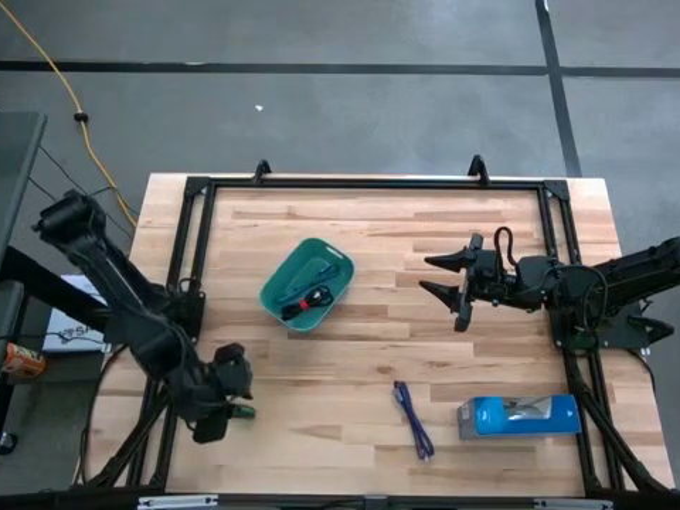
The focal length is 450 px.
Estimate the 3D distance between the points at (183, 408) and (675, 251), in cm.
79.9
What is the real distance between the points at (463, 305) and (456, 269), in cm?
11.0
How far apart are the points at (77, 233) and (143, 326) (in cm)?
19.4
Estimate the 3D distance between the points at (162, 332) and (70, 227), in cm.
22.5
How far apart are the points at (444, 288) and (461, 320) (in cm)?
7.1
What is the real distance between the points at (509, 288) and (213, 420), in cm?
55.8
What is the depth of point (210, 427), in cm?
77.0
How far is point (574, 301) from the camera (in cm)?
76.7
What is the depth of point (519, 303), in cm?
77.9
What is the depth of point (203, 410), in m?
0.711
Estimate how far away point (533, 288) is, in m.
0.711
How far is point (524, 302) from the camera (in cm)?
77.5
